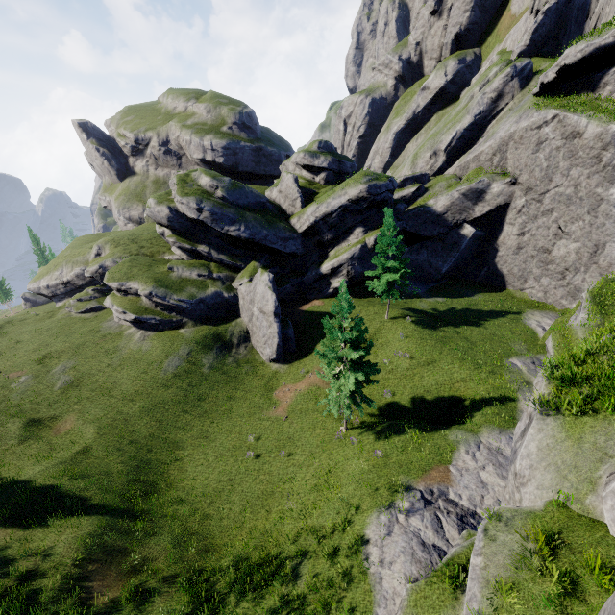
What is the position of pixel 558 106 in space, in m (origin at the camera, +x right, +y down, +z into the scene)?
(22.63, -18.13, 27.69)

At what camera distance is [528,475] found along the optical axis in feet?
34.2

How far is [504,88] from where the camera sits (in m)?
40.6

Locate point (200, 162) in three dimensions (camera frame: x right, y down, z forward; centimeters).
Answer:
(-1898, -2562, 5447)

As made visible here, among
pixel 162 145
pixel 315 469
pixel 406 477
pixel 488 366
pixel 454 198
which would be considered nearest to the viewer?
pixel 406 477

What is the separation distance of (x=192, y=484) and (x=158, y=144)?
58.4 meters

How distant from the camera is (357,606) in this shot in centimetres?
1055

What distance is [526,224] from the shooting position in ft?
107

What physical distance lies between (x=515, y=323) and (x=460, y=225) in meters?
13.2

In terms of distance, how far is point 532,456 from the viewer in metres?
10.6

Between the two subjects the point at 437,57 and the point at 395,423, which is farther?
the point at 437,57

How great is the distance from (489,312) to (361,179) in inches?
741

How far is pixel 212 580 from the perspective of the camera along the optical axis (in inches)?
563

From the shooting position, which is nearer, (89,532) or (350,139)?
(89,532)

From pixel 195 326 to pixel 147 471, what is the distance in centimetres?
1550

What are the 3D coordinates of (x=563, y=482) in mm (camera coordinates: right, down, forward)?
(7983, 5467, 9586)

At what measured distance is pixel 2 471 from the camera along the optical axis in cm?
2039

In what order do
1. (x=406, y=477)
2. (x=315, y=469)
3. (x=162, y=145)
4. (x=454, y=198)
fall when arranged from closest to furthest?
(x=406, y=477)
(x=315, y=469)
(x=454, y=198)
(x=162, y=145)

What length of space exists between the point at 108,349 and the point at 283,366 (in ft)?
58.4

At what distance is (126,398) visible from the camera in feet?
87.1

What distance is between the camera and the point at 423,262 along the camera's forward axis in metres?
38.8

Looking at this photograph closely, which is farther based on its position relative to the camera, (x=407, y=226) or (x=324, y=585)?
(x=407, y=226)

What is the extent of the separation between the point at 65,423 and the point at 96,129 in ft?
196
